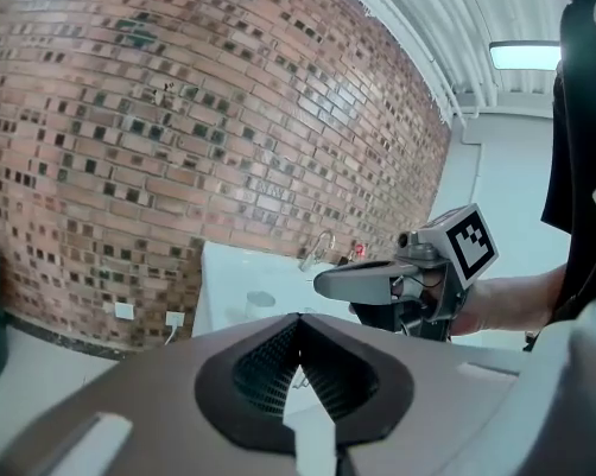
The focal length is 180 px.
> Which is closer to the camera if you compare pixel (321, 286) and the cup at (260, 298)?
pixel (321, 286)
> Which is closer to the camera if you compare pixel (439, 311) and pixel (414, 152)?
pixel (439, 311)
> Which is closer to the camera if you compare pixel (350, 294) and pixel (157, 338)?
pixel (350, 294)
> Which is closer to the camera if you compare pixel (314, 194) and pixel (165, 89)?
pixel (165, 89)
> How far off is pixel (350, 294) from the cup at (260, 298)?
32.5 centimetres
